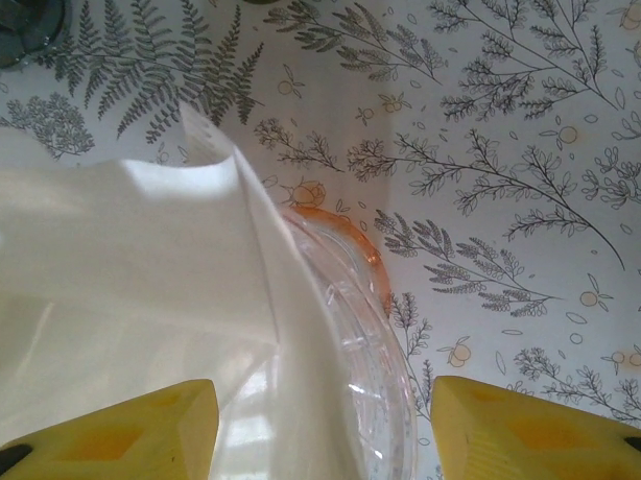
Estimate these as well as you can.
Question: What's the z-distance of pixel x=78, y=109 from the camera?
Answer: roughly 26.5 cm

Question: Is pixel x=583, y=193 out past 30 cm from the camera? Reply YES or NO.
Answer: NO

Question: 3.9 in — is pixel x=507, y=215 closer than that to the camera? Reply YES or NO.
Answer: NO

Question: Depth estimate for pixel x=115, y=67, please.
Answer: roughly 26.0 cm

